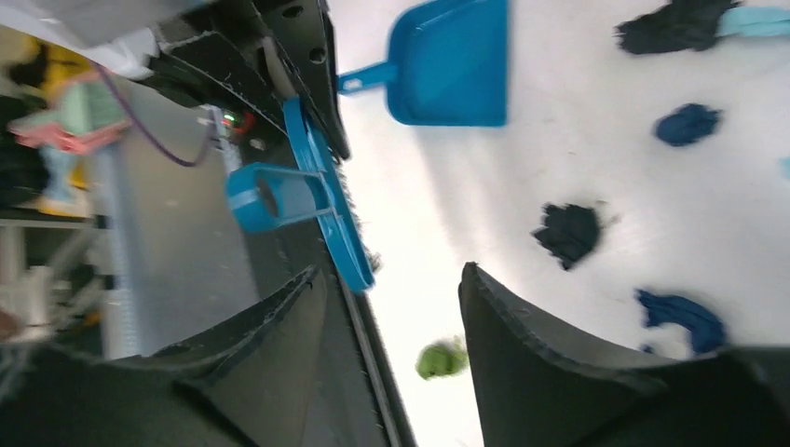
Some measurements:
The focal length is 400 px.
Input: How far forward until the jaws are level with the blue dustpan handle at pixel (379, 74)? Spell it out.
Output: twenty-nine centimetres
